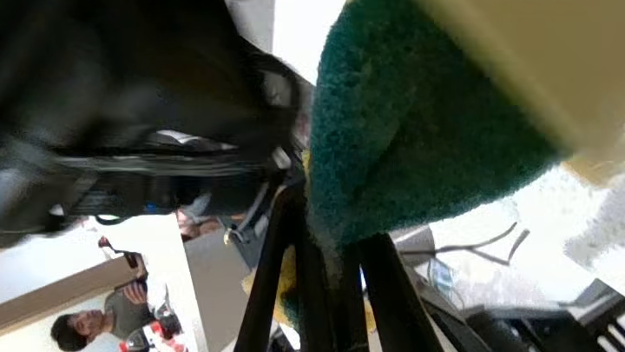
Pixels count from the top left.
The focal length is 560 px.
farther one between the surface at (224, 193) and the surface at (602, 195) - The surface at (224, 193).
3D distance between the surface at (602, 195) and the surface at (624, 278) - 40 millimeters.
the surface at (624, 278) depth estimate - 261 millimeters.
